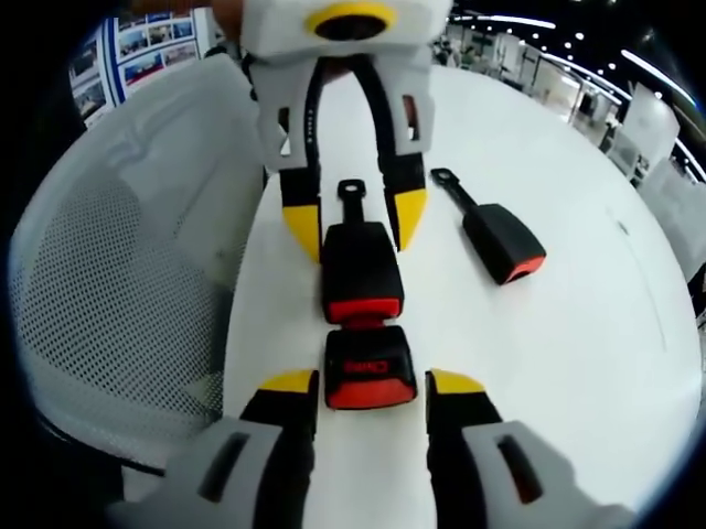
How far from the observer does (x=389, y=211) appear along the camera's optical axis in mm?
143

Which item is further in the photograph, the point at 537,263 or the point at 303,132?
the point at 537,263

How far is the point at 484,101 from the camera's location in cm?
50.7

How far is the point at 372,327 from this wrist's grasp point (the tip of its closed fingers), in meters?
0.029

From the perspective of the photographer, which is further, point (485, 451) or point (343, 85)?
point (343, 85)

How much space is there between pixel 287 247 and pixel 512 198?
10.12 inches

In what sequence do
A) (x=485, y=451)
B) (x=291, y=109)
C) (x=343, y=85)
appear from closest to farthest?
(x=485, y=451)
(x=291, y=109)
(x=343, y=85)

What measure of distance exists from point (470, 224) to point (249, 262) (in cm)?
19.3

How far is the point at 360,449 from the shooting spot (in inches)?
4.31

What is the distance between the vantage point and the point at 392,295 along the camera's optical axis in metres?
0.132

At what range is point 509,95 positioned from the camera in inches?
26.03

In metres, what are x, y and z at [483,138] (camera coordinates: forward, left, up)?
(0.324, -0.219, 0.234)

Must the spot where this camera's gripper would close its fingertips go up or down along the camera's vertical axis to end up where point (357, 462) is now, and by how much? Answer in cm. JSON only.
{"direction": "down", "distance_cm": 5.3}

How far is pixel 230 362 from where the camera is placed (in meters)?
0.139

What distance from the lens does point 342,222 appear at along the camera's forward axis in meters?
0.205

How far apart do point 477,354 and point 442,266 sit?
0.243ft

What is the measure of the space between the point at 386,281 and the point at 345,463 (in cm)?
11.7

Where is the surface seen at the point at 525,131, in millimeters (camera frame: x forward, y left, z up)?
(390, -406, 341)

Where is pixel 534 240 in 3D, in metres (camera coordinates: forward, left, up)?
(0.154, -0.145, 0.024)

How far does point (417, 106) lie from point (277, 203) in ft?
0.566

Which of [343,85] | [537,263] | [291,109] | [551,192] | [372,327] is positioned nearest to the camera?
[291,109]

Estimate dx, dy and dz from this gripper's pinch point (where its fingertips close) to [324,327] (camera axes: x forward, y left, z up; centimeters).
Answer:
(2.8, 2.8, 2.3)

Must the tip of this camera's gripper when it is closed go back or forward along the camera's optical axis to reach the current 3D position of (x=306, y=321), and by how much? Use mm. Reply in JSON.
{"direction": "forward", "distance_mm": 31}

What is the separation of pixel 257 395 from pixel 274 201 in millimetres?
202

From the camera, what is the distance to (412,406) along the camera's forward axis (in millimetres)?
123

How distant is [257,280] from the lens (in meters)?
0.175
